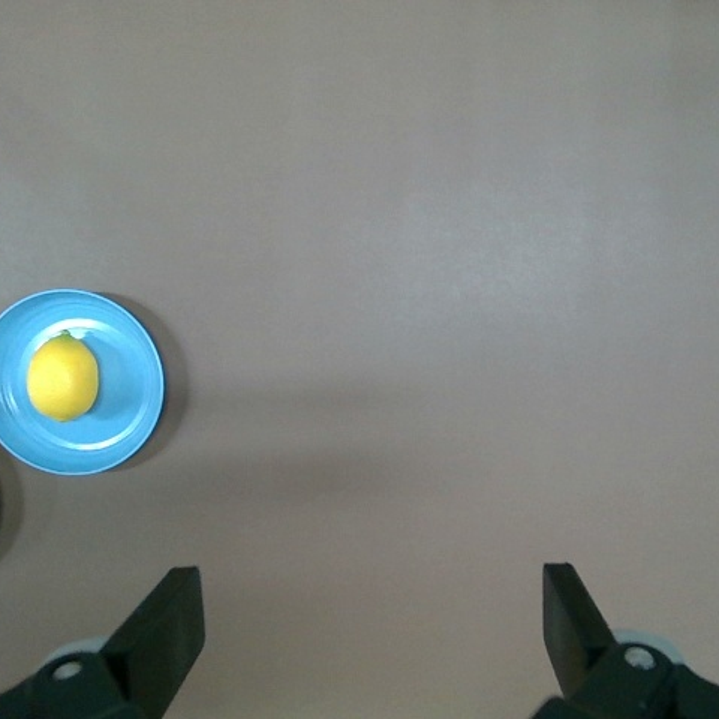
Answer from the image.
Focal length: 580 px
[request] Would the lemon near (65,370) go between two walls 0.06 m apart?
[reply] no
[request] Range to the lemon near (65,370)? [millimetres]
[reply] 567 mm
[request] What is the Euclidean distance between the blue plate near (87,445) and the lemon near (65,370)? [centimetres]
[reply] 9.9 cm
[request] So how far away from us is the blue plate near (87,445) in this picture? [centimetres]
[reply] 62.2 cm
